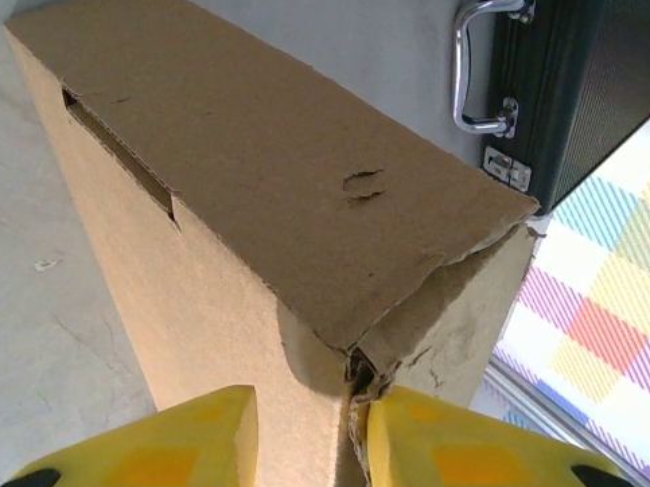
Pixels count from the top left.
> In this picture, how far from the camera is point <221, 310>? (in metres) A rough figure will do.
0.12
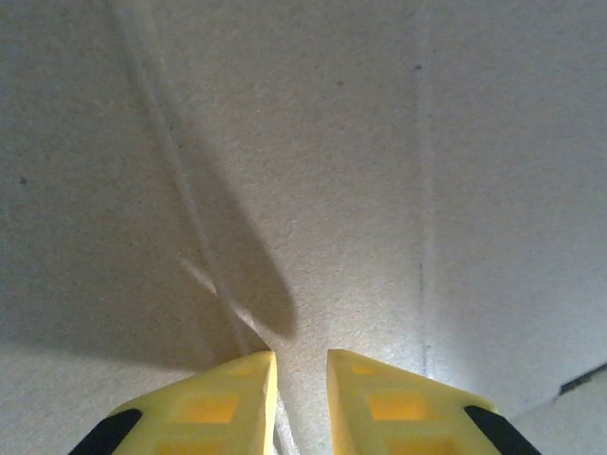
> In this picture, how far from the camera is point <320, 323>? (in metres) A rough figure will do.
0.09
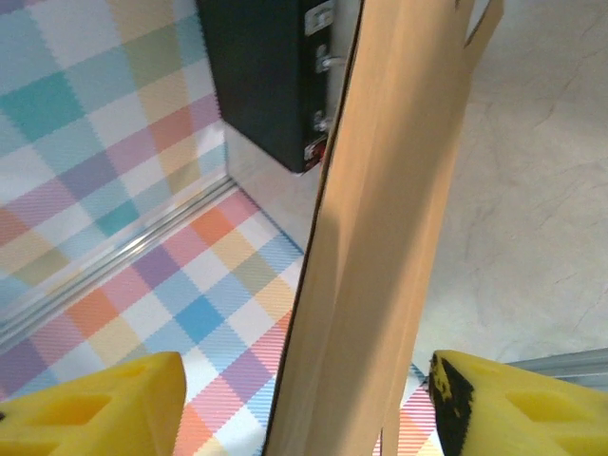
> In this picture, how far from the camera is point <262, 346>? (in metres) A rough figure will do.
0.89
